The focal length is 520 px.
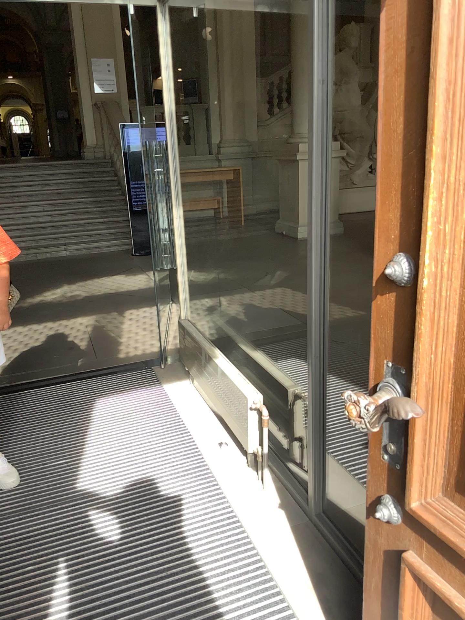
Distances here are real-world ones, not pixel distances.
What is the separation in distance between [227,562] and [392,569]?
0.92m

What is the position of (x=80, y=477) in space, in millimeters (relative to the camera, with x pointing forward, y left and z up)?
(2412, 709, -814)

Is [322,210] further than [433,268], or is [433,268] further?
[322,210]

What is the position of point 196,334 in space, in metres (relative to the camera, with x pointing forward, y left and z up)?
(3.00, 0.21, -0.18)

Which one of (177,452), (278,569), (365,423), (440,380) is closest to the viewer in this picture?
(440,380)

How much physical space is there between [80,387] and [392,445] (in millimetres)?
2669

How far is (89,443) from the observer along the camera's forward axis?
2699mm

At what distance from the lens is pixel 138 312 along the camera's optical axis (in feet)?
15.7

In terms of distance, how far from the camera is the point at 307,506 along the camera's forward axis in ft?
6.70

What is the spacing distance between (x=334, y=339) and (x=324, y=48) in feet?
8.76

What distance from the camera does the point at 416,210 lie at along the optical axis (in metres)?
0.88

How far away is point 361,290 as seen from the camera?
4.95m

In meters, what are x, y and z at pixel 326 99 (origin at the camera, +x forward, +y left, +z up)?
(1.59, -0.30, 0.63)

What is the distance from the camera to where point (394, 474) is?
1.08 m

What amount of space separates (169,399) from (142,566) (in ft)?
4.32

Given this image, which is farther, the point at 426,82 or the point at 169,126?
the point at 169,126

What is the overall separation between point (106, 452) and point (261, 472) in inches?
31.8

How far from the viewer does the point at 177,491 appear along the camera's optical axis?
229 cm

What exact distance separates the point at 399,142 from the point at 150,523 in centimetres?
180

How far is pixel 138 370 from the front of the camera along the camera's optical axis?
359 cm

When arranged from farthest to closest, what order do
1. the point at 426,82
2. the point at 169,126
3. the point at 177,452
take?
the point at 169,126 > the point at 177,452 > the point at 426,82

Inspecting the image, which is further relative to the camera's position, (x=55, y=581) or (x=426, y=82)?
(x=55, y=581)

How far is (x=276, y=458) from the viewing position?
7.95ft
